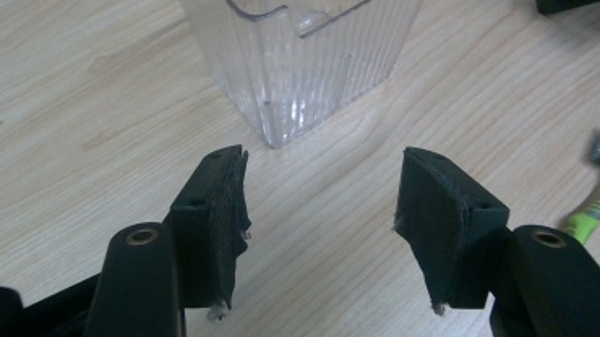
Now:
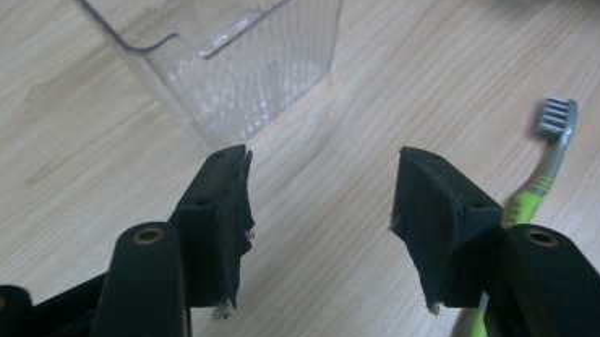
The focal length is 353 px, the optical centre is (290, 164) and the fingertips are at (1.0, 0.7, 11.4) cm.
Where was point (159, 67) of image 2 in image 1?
[263, 36]
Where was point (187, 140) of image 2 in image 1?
[244, 125]
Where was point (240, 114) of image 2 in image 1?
[306, 104]
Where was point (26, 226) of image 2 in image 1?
[78, 188]
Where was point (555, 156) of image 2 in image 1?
out of view
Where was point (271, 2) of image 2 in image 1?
[339, 5]
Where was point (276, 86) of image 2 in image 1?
[343, 82]
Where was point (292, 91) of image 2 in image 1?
[354, 90]
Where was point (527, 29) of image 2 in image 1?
[586, 60]
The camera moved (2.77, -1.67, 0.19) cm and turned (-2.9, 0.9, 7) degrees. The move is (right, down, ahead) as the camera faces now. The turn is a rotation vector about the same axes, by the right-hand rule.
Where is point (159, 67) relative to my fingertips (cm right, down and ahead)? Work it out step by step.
In image 1: (263, 36)
Lens distortion: small
With the camera's turn undone = (263, 36) rotated by (2.9, -0.9, -7) degrees = (240, 20)
Disparity in x = 240 - 159 = 81 px
Pixels from centre = 240 - 290 = -50 px
Depth = (focal length · move right - pixels from centre · move ahead) / disparity = (353 · 2.77 - (-50) · 0.19) / 81 = (977.81 - (-9.5)) / 81 = 987.31 / 81 = 12.2 cm
Right of the camera = (x - centre x) · depth / focal length = (159 - 290) · 12.2 / 353 = -4.5 cm
Down from the camera = (y - centre y) · depth / focal length = (67 - 164) · 12.2 / 353 = -3.4 cm
From the fingertips = (right, down, depth) - fingertips = (-4.5, -3.4, 12.2) - (1.0, 0.7, 11.4) = (-5.5, -4.1, 0.8) cm
Is that point where the fingertips would close? no
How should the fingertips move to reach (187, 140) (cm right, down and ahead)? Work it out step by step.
In image 1: (244, 125)
Lens distortion: small
With the camera's turn undone = (244, 125) rotated by (2.9, -0.9, -7) degrees = (232, 113)
Disparity in x = 232 - 187 = 45 px
Pixels from centre = 232 - 290 = -58 px
Depth = (focal length · move right - pixels from centre · move ahead) / disparity = (353 · 2.77 - (-58) · 0.19) / 45 = (977.81 - (-11.02)) / 45 = 988.83 / 45 = 22.0 cm
Right of the camera = (x - centre x) · depth / focal length = (187 - 290) · 22.0 / 353 = -6.4 cm
Down from the camera = (y - centre y) · depth / focal length = (140 - 164) · 22.0 / 353 = -1.5 cm
From the fingertips = (right, down, depth) - fingertips = (-6.4, -1.5, 22.0) - (1.0, 0.7, 11.4) = (-7.4, -2.2, 10.6) cm
Is that point where the fingertips would close? no
